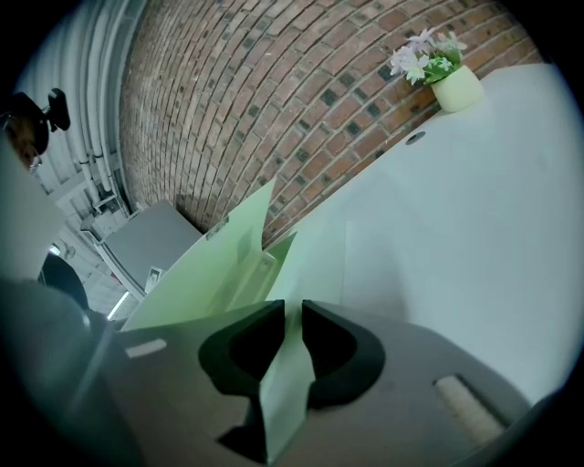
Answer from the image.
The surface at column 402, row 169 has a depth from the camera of 19.3 centimetres.
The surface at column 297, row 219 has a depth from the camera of 61.0 centimetres.
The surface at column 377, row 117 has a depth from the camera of 29.3 centimetres.
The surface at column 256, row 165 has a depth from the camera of 51.0 centimetres.
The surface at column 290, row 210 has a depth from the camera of 59.3 centimetres.
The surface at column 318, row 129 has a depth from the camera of 37.0 centimetres.
